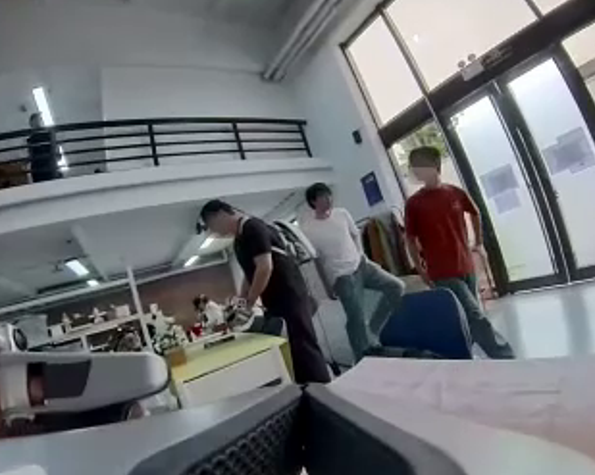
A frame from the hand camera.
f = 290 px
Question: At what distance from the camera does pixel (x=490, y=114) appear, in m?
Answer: about 2.94m

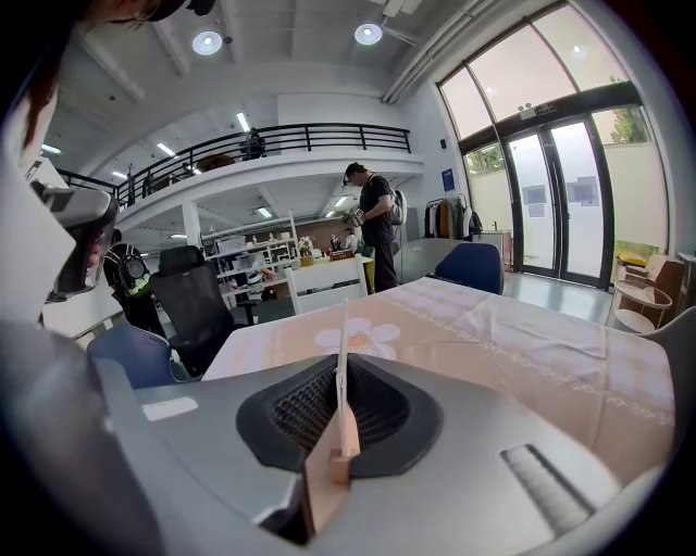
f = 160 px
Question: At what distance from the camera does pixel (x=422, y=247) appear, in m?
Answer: about 3.12m

